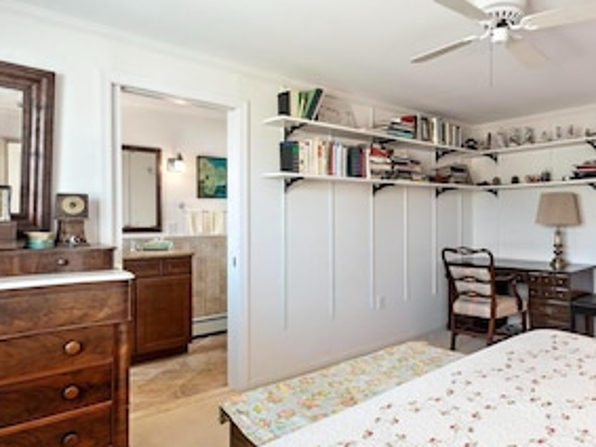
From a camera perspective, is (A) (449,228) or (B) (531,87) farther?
(A) (449,228)

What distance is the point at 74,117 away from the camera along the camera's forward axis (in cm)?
292

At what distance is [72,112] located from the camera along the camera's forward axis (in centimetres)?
292

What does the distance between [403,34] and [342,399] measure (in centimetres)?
200

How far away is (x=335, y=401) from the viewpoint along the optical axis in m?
2.06

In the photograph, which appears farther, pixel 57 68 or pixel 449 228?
pixel 449 228

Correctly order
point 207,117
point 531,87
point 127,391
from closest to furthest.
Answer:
point 127,391, point 531,87, point 207,117

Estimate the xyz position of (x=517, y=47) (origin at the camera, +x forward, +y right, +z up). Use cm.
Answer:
(216, 114, 90)

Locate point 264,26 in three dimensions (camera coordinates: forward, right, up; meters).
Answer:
(2.71, -0.14, 1.12)

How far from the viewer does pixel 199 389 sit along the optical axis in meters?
3.66

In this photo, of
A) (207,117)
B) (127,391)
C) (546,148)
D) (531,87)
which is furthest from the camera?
(207,117)

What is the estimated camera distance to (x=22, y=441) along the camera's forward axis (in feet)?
7.57

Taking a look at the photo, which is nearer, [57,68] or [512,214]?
[57,68]

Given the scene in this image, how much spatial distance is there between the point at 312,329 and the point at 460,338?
1.61 m

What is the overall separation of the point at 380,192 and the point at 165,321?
2.23 m

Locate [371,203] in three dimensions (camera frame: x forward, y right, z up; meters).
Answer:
(4.26, 0.75, 0.19)

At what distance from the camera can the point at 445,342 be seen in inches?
174

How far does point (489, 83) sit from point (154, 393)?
3438 mm

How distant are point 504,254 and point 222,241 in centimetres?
311

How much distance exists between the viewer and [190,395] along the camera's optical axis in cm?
355

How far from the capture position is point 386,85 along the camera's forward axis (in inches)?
144

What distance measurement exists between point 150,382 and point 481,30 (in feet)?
11.3

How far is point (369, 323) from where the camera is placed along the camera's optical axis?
4278 mm
